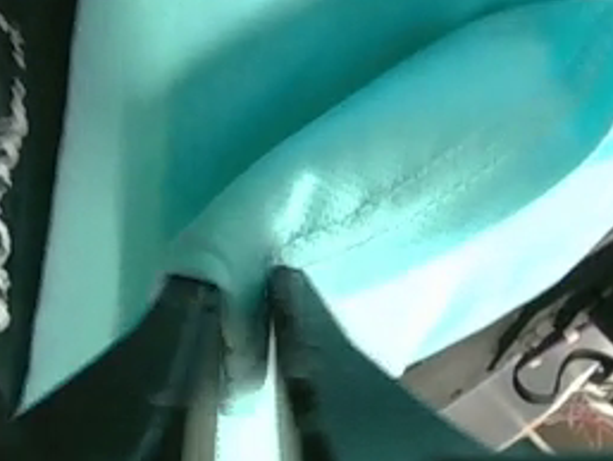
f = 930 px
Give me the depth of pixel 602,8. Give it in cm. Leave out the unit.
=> 18.7
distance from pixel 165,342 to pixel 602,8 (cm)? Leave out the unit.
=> 12.5
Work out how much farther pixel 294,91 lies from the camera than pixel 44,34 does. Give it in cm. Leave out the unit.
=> 2.9
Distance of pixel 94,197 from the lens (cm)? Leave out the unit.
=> 16.4
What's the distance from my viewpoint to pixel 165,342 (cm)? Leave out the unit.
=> 10.6
